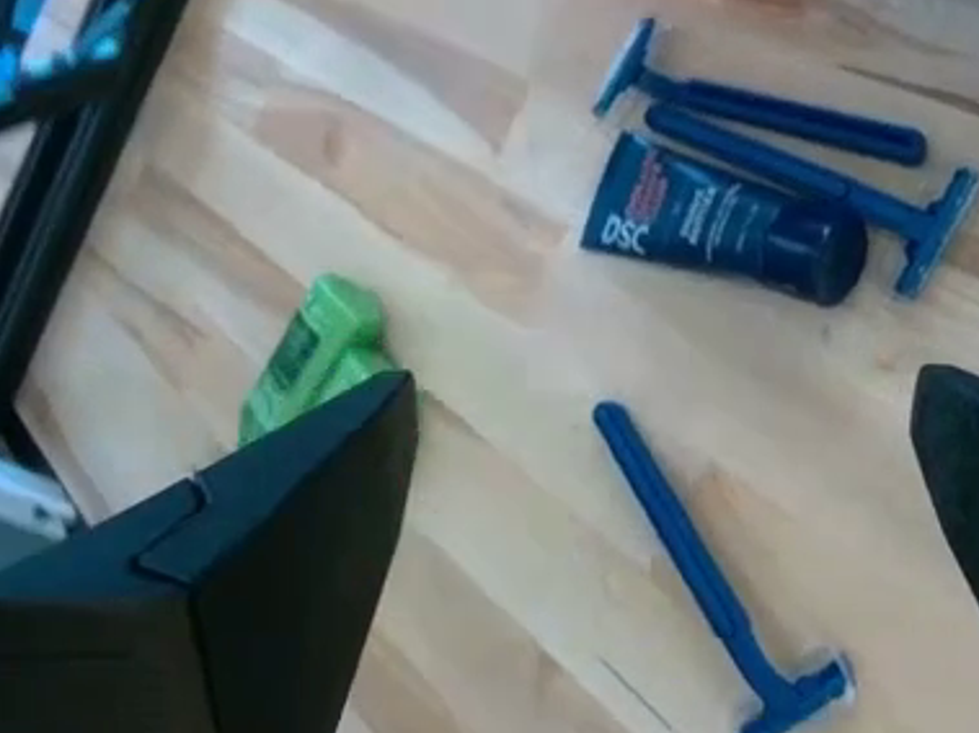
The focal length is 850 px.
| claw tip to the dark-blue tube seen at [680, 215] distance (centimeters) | 17.0 |
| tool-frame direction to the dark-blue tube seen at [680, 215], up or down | down |
